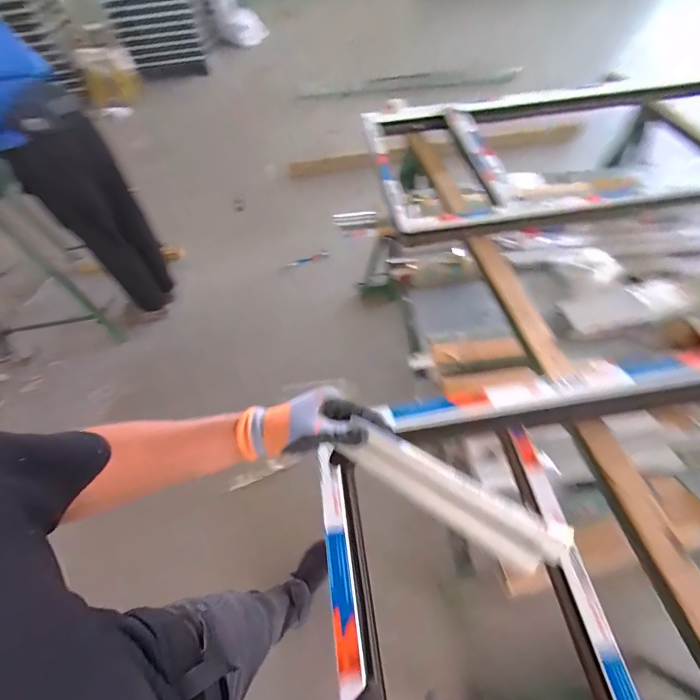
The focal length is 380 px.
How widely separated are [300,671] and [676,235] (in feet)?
5.803

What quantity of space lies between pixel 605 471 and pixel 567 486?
0.157 metres

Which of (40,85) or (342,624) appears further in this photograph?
(40,85)

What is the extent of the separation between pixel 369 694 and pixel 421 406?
358mm

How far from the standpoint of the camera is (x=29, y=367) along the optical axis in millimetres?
2097

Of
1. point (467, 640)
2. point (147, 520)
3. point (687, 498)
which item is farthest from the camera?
point (147, 520)

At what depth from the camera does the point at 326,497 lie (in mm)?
527

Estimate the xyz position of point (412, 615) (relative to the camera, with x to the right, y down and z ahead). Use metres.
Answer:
(0.173, 0.735, 1.057)

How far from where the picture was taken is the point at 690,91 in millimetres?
1476

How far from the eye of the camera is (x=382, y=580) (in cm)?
111.3

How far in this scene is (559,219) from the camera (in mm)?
1043

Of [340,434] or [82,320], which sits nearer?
[340,434]

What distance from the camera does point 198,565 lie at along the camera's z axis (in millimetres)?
1115

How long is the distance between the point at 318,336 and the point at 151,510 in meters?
1.466

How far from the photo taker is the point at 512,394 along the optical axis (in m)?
0.603

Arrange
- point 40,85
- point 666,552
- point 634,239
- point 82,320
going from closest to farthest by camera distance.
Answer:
1. point 666,552
2. point 634,239
3. point 40,85
4. point 82,320

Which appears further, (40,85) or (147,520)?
(40,85)

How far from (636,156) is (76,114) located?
2.192 m

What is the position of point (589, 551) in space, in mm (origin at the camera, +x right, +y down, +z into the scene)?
(459, 386, 725)

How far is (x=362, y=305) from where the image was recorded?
2314 millimetres

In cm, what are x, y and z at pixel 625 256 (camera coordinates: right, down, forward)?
(94.4, -32.1, 128.9)

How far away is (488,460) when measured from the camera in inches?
32.44

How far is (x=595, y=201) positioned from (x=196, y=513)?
143.2cm
